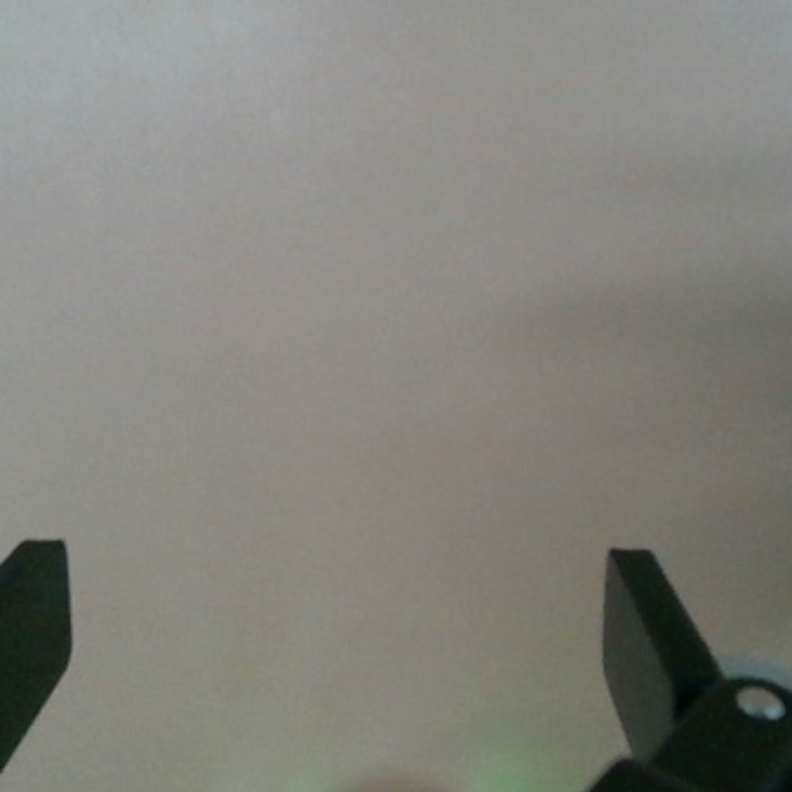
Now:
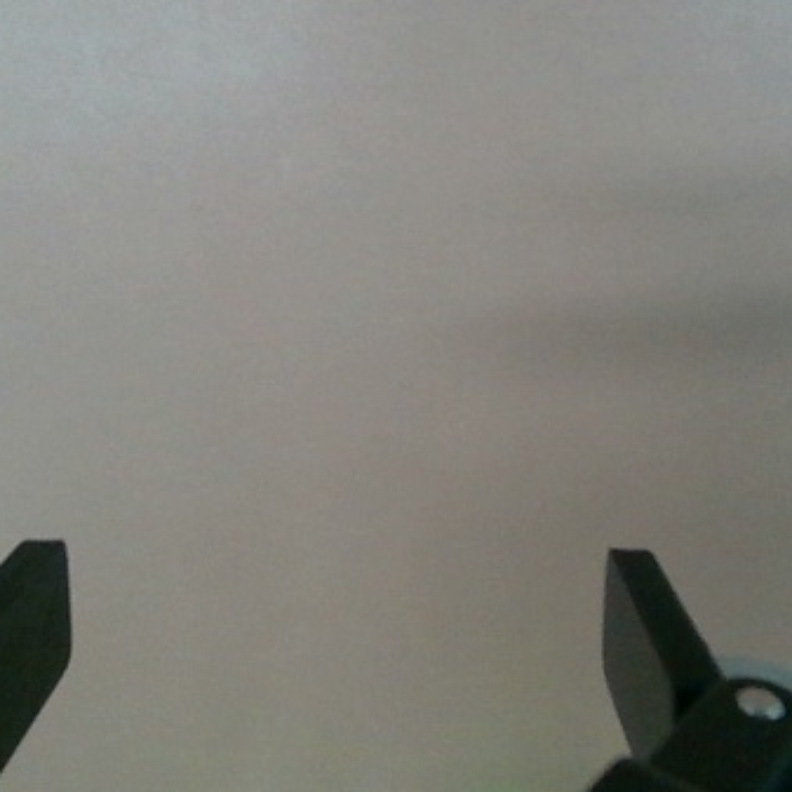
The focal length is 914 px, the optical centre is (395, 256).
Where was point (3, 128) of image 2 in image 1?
[0, 91]
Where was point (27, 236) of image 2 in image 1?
[27, 197]
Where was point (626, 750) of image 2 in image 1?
on the gripper
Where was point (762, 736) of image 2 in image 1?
on the gripper
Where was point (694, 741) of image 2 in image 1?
on the gripper
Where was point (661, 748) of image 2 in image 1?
on the gripper
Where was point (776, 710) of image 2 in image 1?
on the gripper
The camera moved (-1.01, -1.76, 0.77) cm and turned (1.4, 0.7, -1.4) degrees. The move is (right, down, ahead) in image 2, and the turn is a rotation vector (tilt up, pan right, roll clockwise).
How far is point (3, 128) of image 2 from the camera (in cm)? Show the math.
Same point in image 1: (0, 91)
Lens distortion: small
Corrected for the turn = (0, 91) rotated by (-1.4, -0.7, 1.4) degrees = (-8, 103)
Parallax in y = 103 - 128 = -25 px
Pixels from centre = 103 - 256 = -153 px
Depth = (focal length · move down - pixels from centre · move ahead) / parallax = (914 · (-1.76) - (-153) · 0.77) / (-25) = (-1608.64 - (-117.81)) / (-25) = -1490.83 / (-25) = 59.6 cm
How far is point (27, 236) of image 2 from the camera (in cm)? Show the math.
Same point in image 1: (27, 197)
Lens distortion: small
Corrected for the turn = (27, 197) rotated by (-1.4, -0.7, 1.4) degrees = (16, 210)
Parallax in y = 210 - 236 = -26 px
Pixels from centre = 210 - 256 = -46 px
Depth = (focal length · move down - pixels from centre · move ahead) / parallax = (914 · (-1.76) - (-46) · 0.77) / (-26) = (-1608.64 - (-35.42)) / (-26) = -1573.22 / (-26) = 60.5 cm
